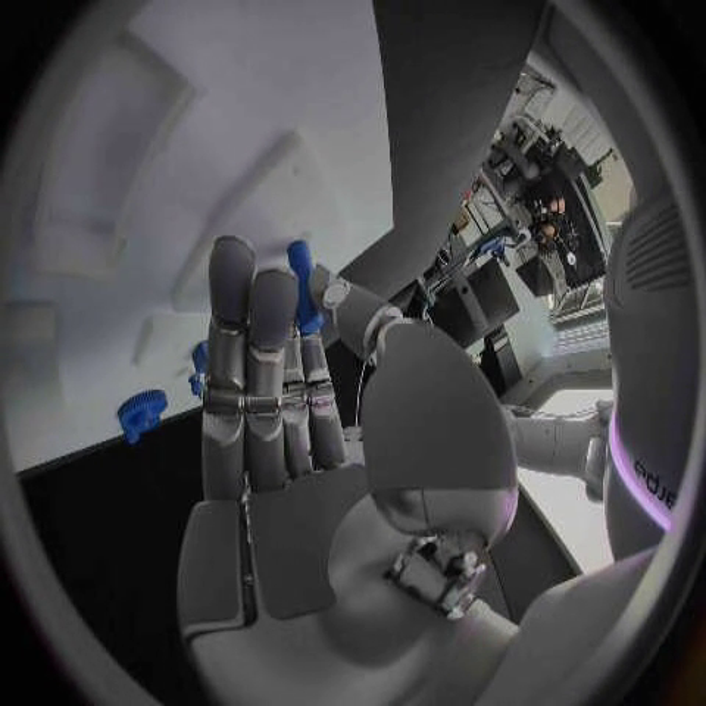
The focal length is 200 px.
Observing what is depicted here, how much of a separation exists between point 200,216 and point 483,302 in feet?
3.896

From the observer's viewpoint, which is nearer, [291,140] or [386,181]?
[291,140]

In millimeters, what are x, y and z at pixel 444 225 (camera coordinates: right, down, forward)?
(182, -190, 317)

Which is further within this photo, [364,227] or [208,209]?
[364,227]

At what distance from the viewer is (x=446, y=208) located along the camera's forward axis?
0.820ft

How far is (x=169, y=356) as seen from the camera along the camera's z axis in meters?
0.134

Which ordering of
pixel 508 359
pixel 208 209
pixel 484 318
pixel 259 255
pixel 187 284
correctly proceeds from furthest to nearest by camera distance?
1. pixel 508 359
2. pixel 484 318
3. pixel 259 255
4. pixel 187 284
5. pixel 208 209

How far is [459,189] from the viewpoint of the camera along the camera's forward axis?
21.4cm

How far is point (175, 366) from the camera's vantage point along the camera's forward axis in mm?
152

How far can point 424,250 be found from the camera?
1.251 ft

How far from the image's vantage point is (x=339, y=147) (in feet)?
0.296

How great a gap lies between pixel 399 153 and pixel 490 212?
3.213m

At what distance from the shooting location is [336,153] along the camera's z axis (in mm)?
93

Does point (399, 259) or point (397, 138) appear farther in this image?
point (399, 259)

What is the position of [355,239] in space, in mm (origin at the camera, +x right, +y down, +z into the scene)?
(8, -92, 189)

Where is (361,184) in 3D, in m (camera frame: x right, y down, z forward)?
(0.010, -0.099, 0.126)

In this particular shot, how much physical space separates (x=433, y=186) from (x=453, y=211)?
0.434 feet

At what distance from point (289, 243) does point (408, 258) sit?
291 mm

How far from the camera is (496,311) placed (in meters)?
0.895

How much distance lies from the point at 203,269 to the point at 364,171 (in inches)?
4.64

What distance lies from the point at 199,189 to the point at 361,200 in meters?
0.119

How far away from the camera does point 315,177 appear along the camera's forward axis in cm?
9.9

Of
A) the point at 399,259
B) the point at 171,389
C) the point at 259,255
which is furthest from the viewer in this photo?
the point at 399,259
